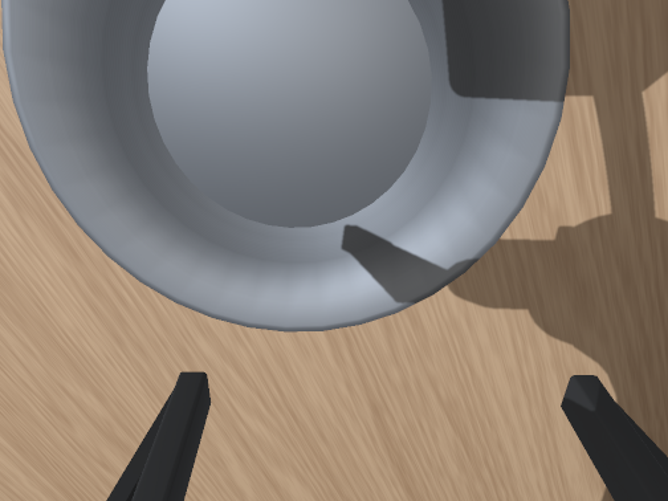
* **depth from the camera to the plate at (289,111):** 19 centimetres
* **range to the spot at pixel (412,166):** 20 centimetres
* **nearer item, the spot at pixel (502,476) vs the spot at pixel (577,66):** the spot at pixel (577,66)
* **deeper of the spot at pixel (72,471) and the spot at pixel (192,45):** the spot at pixel (72,471)
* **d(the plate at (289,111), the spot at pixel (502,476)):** 24 centimetres
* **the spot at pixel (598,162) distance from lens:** 20 centimetres
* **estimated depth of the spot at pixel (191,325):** 24 centimetres
